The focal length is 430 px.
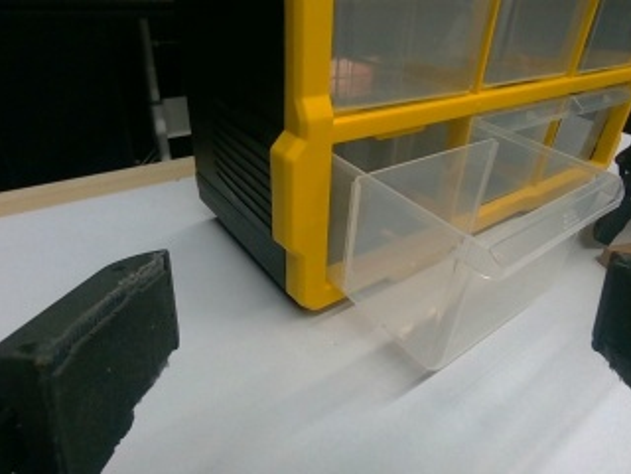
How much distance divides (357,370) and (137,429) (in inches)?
4.39

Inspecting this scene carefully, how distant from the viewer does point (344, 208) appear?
0.713 feet

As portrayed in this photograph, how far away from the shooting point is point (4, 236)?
33.1 cm

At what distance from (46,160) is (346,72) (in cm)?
145.1

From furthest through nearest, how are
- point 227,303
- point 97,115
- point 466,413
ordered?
point 97,115, point 227,303, point 466,413

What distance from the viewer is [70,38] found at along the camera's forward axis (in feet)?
4.192

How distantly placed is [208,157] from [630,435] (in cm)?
30.1

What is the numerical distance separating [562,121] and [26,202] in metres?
0.465

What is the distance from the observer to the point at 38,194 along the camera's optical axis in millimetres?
390

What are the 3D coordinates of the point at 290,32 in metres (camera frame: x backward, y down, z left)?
(-0.180, -0.086, 0.010)

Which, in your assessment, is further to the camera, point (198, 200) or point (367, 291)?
point (198, 200)

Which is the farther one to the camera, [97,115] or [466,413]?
[97,115]

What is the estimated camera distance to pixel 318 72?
188 millimetres

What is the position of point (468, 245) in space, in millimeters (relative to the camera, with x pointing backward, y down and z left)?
(-156, 3, -57)

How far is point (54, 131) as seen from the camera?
4.445 feet

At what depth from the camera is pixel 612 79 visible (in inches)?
14.17

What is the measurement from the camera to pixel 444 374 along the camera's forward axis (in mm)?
232
